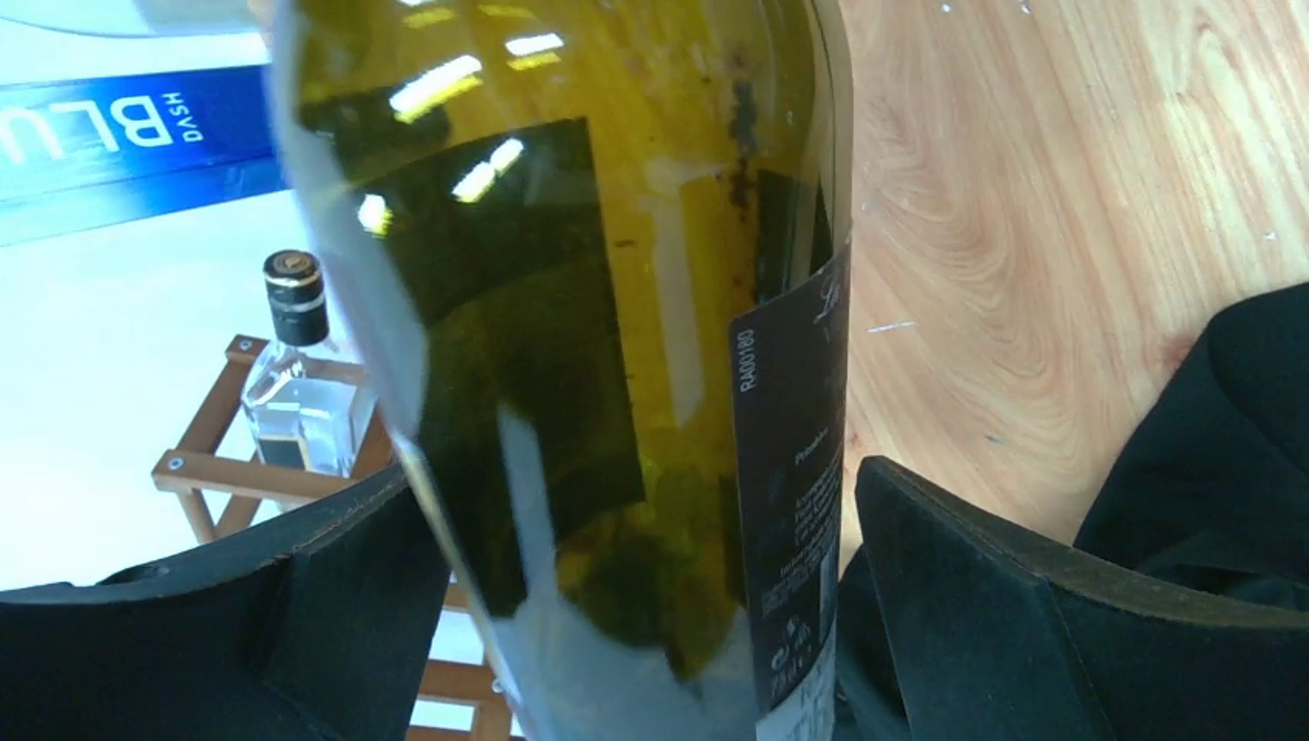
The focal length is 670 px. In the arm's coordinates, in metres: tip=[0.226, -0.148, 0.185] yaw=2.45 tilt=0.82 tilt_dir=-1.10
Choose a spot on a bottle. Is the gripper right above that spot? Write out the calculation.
Bottle: at (565, 161)
Spot straight below the gripper: (985, 256)
Error right in the image ≈ 0.025 m, after correcting for the viewing angle (in raw pixels, the point is left of the landing spot)
Error up in the image ≈ 0.078 m
Image right, in the arm's axes = (cos(yaw), sin(yaw)) = (cos(2.45), sin(2.45)) = (-0.770, 0.638)
Image up, in the arm's axes = (-sin(yaw), cos(yaw)) = (-0.638, -0.770)
Move = error right × image right + error up × image up = 0.025 × (-0.770, 0.638) + 0.078 × (-0.638, -0.770) = (-0.069, -0.044) m
Goal = tip + move = (0.226, -0.148) + (-0.069, -0.044) = (0.157, -0.192) m
Distance to move = √((-0.069)² + (-0.044)²) = 0.082 m
Lined up (within 0.02 m)? 0.082 ≥ 0.02, so no
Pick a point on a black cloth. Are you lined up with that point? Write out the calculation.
Black cloth: at (1229, 551)
Spot straight below the gripper: (985, 256)
Error right in the image ≈ 0.104 m
Error up in the image ≈ -0.047 m
Image right, in the arm's axes = (cos(yaw), sin(yaw)) = (cos(2.45), sin(2.45)) = (-0.770, 0.638)
Image up, in the arm's axes = (-sin(yaw), cos(yaw)) = (-0.638, -0.770)
Move = error right × image right + error up × image up = 0.104 × (-0.770, 0.638) + (-0.047) × (-0.638, -0.770) = (-0.050, 0.103) m
Goal = tip + move = (0.226, -0.148) + (-0.050, 0.103) = (0.176, -0.045) m
Distance to move = √((-0.050)² + 0.103²) = 0.114 m
Lined up (within 0.02 m)? 0.114 ≥ 0.02, so no
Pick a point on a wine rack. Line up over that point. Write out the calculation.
Wine rack: at (193, 471)
Spot straight below the gripper: (985, 256)
Error right in the image ≈ -0.331 m
Error up in the image ≈ -0.170 m
Image right, in the arm's axes = (cos(yaw), sin(yaw)) = (cos(2.45), sin(2.45)) = (-0.770, 0.638)
Image up, in the arm's axes = (-sin(yaw), cos(yaw)) = (-0.638, -0.770)
Move = error right × image right + error up × image up = -0.331 × (-0.770, 0.638) + (-0.170) × (-0.638, -0.770) = (0.363, -0.080) m
Goal = tip + move = (0.226, -0.148) + (0.363, -0.080) = (0.589, -0.228) m
Distance to move = √(0.363² + (-0.080)²) = 0.372 m
Lined up to begin with (within 0.02 m)? 0.372 ≥ 0.02, so no
